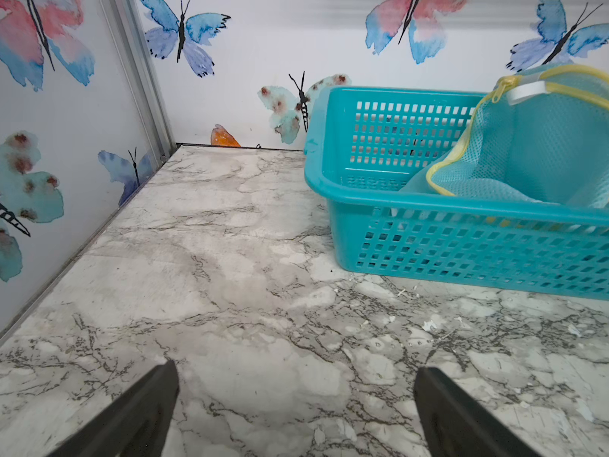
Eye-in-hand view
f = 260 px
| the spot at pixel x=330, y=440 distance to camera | 0.158 meters |
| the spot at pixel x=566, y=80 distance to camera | 0.229 meters |
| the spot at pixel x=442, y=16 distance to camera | 0.366 meters |
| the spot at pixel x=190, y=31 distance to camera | 0.385 meters |
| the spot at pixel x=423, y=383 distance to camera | 0.091 meters |
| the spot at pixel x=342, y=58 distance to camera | 0.399 meters |
